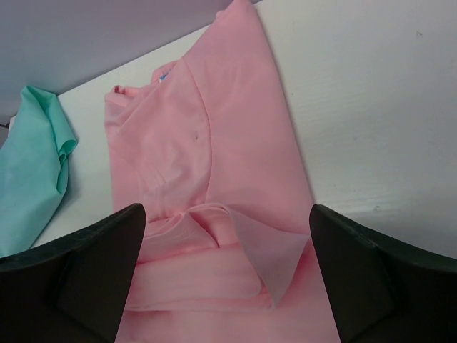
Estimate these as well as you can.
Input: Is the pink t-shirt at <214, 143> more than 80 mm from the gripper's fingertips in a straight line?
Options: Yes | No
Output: Yes
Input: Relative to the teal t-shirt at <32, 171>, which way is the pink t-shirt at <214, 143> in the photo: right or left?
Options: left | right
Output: right
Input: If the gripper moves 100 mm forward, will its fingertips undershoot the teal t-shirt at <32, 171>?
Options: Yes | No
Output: Yes
